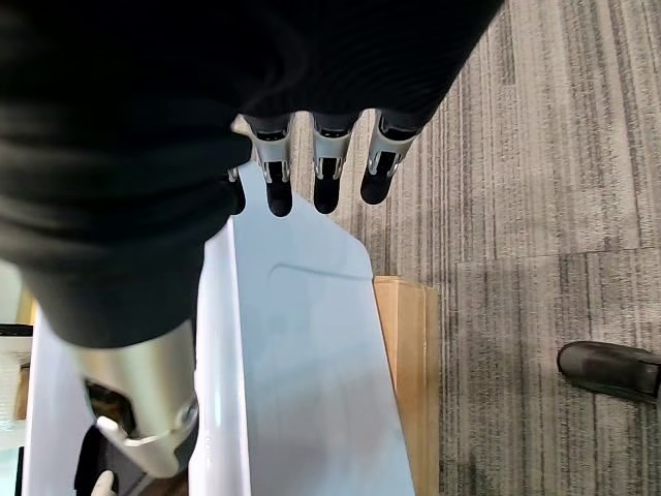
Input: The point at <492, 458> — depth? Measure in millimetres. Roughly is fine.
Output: 483 millimeters
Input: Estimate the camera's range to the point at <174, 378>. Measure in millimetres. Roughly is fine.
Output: 74 millimeters
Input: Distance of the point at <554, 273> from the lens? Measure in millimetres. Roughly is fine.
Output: 479 millimeters
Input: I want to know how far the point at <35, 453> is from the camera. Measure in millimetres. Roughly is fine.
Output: 353 millimeters
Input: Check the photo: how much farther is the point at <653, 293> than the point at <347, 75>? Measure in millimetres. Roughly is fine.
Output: 344 millimeters
